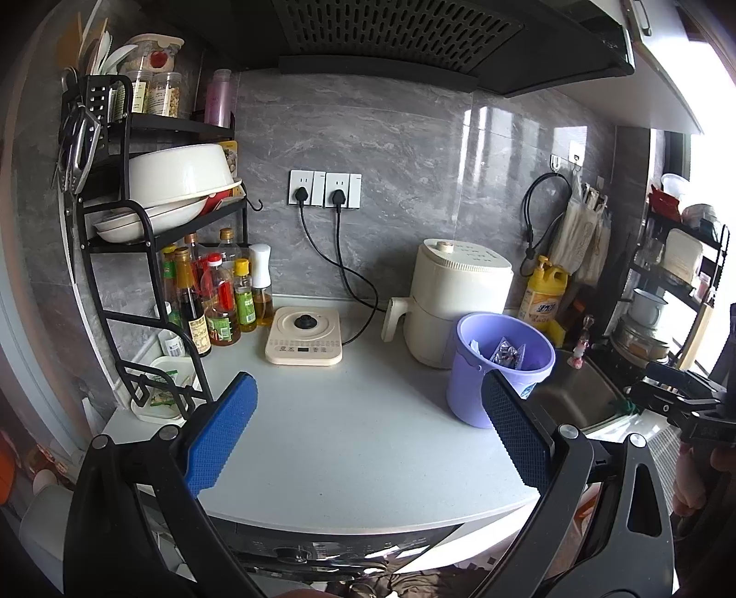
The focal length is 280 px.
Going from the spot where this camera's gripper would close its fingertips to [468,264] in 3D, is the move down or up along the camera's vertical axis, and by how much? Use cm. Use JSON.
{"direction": "up", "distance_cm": 9.2}

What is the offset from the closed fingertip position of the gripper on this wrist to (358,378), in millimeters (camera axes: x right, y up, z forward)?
(-18, -141, 444)

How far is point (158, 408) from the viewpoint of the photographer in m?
0.379

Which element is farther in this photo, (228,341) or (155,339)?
(228,341)

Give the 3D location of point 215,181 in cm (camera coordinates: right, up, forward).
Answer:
(-21.4, 16.1, 33.7)

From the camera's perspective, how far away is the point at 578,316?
76.4 cm

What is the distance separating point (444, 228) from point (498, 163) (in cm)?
24.2

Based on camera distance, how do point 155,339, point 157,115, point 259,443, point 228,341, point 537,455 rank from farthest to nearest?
point 228,341 → point 155,339 → point 259,443 → point 157,115 → point 537,455

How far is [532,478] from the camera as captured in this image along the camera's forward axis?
2.49 inches

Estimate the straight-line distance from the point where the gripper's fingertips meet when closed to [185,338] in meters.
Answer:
0.327

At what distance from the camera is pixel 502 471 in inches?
14.66

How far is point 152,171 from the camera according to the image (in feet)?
0.868

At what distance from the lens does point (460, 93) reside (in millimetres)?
555

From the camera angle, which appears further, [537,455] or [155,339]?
[155,339]

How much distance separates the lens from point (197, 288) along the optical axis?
0.528 m

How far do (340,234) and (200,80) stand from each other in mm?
589

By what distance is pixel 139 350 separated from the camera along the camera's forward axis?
448mm

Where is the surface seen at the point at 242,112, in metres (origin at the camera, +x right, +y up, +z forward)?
(-0.307, 0.447, 0.542)

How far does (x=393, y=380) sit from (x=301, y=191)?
48.1 cm

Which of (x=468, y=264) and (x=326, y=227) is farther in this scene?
(x=326, y=227)

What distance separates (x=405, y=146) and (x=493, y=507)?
29.88 inches

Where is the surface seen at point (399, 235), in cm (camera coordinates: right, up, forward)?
(8.3, 15.3, 71.7)

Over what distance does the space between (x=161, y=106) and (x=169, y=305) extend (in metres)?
0.397

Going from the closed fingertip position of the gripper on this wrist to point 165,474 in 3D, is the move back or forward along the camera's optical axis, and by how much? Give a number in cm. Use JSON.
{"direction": "back", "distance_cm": 8.2}

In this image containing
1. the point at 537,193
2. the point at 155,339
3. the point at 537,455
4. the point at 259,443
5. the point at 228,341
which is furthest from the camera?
the point at 537,193

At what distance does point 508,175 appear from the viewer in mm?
657

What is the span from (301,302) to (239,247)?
0.231 meters
